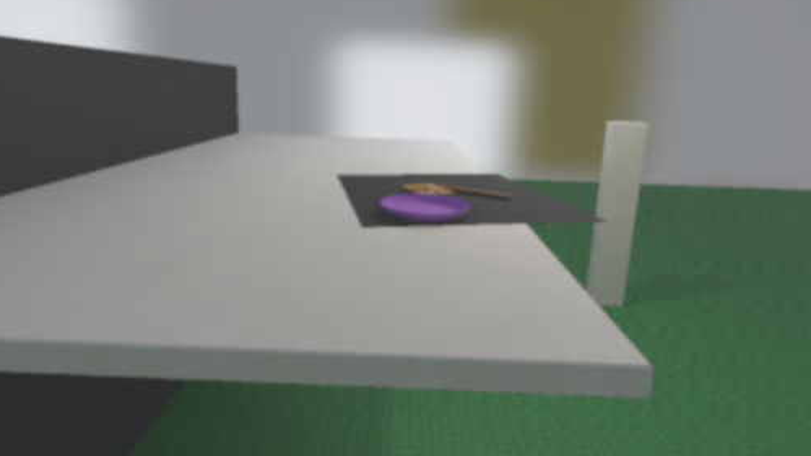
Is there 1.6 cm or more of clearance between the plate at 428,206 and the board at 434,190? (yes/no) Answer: yes
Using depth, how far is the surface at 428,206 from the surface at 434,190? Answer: around 11.0 cm
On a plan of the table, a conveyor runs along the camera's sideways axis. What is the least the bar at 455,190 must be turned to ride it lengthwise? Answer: around 29 degrees
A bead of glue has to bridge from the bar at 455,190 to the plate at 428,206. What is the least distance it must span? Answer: around 11.5 cm
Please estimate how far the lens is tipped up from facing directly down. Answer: around 74 degrees
